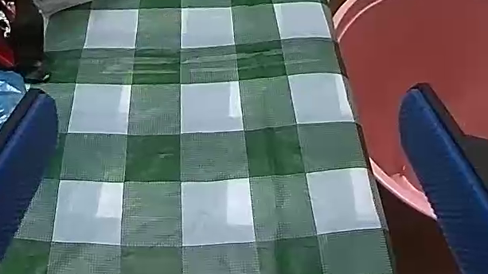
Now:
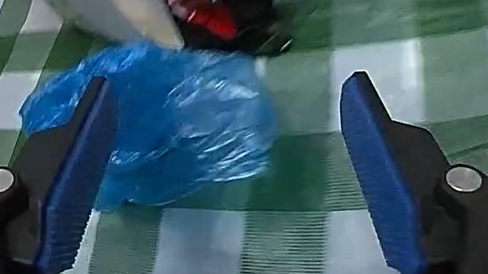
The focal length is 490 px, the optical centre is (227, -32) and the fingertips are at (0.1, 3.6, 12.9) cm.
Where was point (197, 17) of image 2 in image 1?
out of view
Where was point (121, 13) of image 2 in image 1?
out of view
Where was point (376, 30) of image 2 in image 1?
[107, 76]
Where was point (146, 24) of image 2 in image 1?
out of view
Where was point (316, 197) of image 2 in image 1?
[54, 171]
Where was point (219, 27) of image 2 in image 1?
[4, 58]
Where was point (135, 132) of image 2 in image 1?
out of view
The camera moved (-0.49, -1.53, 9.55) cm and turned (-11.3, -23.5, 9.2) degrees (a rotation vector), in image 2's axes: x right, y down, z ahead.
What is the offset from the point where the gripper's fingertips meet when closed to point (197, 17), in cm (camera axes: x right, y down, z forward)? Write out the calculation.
In image 1: out of view, so can't triangulate
Depth by eye ≈ 18.5 cm
Right of the camera = (x − centre x) × depth ÷ focal length = (197 − 227) × 18.5 ÷ 490 = -1.1 cm
Down from the camera = (y − centre y) × depth ÷ focal length = (17 − (-32)) × 18.5 ÷ 490 = 1.9 cm
Offset = (right, down, depth) − fingertips = (-1.1, 1.9, 18.5) − (0.1, 3.6, 12.9) = (-1.2, -1.7, 5.6) cm
Between the fingers? no
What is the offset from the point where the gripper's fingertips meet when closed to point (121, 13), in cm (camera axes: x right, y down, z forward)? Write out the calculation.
In image 1: out of view, so can't triangulate
Depth by eye ≈ 18.1 cm
Right of the camera = (x − centre x) × depth ÷ focal length = (121 − 227) × 18.1 ÷ 490 = -3.9 cm
Down from the camera = (y − centre y) × depth ÷ focal length = (13 − (-32)) × 18.1 ÷ 490 = 1.7 cm
Offset = (right, down, depth) − fingertips = (-3.9, 1.7, 18.1) − (0.1, 3.6, 12.9) = (-4.0, -1.9, 5.2) cm
Between the fingers? no
